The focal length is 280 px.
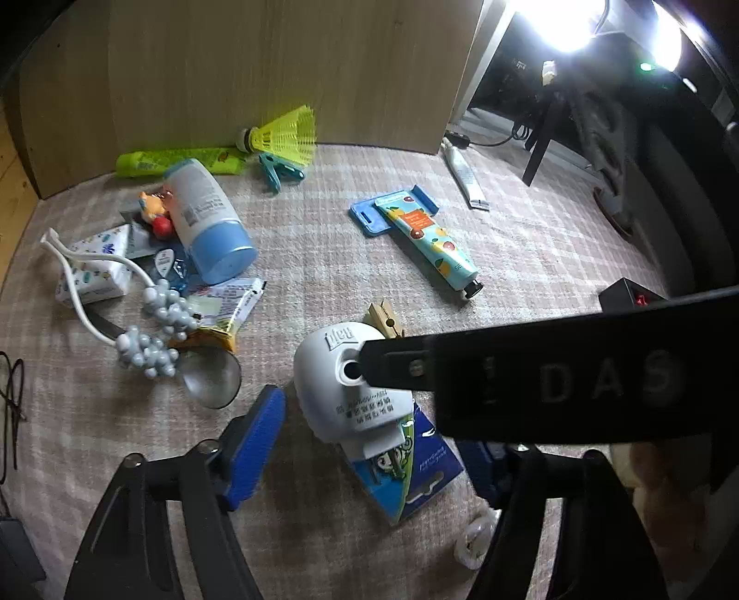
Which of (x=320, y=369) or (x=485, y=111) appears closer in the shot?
(x=320, y=369)

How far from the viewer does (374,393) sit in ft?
0.386

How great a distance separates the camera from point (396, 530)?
0.455ft

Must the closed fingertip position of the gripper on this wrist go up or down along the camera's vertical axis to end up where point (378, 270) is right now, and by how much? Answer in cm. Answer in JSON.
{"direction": "up", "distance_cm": 6.5}

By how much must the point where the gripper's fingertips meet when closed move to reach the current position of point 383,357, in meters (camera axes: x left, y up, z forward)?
(-0.006, 0.018, -0.033)

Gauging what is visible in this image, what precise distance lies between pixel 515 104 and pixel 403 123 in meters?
0.262

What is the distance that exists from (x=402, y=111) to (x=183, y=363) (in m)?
0.298

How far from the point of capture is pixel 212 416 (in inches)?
5.88

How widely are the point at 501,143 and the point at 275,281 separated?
422 millimetres

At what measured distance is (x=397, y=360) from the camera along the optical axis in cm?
9.0

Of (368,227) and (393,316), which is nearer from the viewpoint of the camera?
(393,316)

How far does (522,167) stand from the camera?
35.4cm

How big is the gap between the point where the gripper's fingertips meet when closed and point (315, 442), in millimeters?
61

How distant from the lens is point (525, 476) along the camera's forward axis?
63 millimetres

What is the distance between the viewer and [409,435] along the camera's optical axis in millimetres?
151

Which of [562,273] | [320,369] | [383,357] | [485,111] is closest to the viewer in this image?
[383,357]

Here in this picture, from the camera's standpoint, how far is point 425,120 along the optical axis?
0.253 m

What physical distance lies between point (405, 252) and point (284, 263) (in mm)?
97

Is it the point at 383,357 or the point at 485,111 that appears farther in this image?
the point at 485,111

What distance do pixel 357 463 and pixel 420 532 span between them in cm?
7.0

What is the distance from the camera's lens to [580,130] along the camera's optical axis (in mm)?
373

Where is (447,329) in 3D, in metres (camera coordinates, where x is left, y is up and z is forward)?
(-0.060, -0.015, 0.208)

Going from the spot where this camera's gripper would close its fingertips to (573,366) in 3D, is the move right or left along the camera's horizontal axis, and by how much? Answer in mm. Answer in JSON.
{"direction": "right", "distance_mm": 30}

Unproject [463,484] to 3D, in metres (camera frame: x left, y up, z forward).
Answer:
(-0.066, -0.120, 0.160)

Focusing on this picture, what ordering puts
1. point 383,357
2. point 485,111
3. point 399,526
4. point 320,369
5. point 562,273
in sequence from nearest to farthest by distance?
point 383,357 → point 320,369 → point 399,526 → point 562,273 → point 485,111

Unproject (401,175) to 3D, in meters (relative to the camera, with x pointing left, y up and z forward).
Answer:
(-0.036, 0.141, 0.273)

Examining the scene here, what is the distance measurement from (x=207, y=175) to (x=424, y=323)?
21.6 cm
